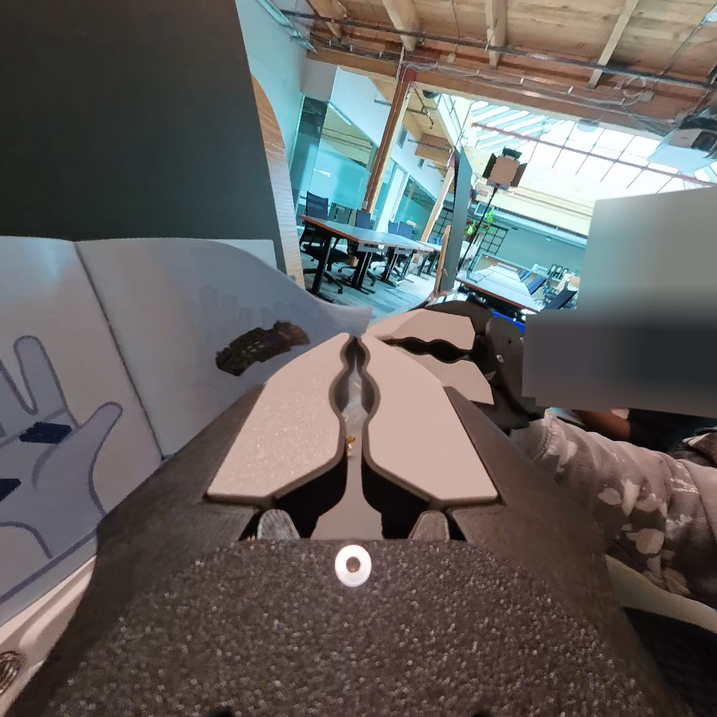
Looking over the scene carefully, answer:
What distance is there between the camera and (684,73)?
3371 millimetres

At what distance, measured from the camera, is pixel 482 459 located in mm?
72

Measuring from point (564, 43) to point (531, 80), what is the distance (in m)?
0.42

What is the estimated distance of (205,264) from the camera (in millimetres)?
147

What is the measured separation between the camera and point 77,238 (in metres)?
0.11

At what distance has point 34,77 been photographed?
0.10 meters

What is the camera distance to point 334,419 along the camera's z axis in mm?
82

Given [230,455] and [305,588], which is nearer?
[305,588]

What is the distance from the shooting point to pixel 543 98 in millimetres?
4000

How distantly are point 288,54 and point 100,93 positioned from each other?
21.689 ft

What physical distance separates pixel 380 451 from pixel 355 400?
1.139 ft

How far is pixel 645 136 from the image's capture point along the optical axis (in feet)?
12.11

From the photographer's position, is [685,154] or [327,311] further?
[685,154]

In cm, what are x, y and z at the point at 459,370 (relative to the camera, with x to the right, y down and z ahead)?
(6.1, 0.7, 18.1)

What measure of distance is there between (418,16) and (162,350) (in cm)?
602.5

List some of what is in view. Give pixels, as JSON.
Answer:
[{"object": "clear plastic bag", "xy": [354, 403]}]

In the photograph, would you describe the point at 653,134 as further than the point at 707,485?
Yes

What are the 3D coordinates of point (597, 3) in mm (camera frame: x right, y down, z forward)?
(2362, -3502, 2971)
